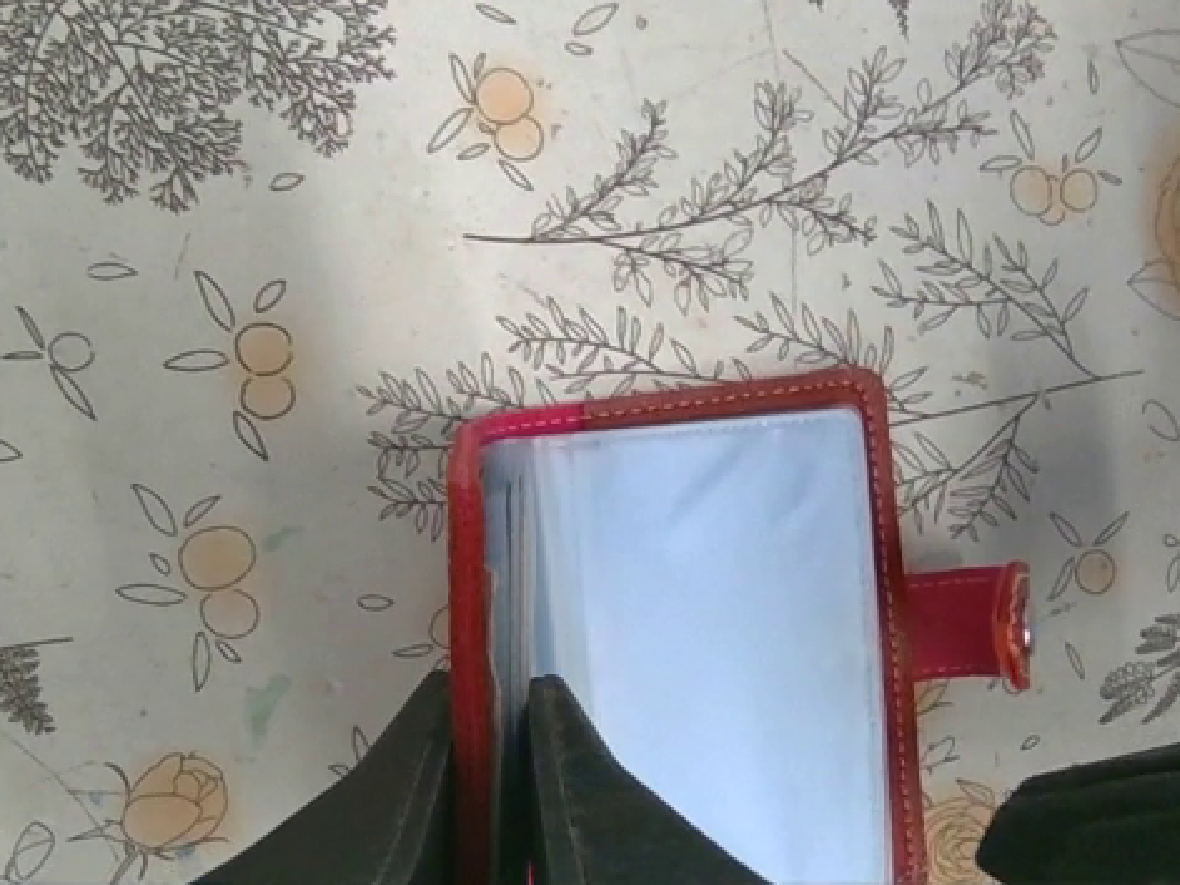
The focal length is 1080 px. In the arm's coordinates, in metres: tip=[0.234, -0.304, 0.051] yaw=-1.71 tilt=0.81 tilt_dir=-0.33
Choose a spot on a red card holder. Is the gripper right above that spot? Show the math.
Red card holder: at (948, 612)
Where the gripper would land: (450, 643)
Offset right in the picture ≈ 0.091 m
Offset up in the picture ≈ 0.006 m
Picture right, in the arm's axes = (cos(yaw), sin(yaw)) = (cos(-1.71), sin(-1.71)) = (-0.139, -0.990)
Picture up, in the arm's axes = (-sin(yaw), cos(yaw)) = (0.990, -0.139)
Move = offset right * picture right + offset up * picture up = 0.091 * (-0.139, -0.990) + 0.006 * (0.990, -0.139) = (-0.007, -0.091) m
New position = tip + move = (0.234, -0.304) + (-0.007, -0.091) = (0.227, -0.395) m
Length of the move = sqrt((-0.007)^2 + (-0.091)^2) = 0.091 m
Lined up (within 0.02 m)? 0.091 >= 0.02, so no
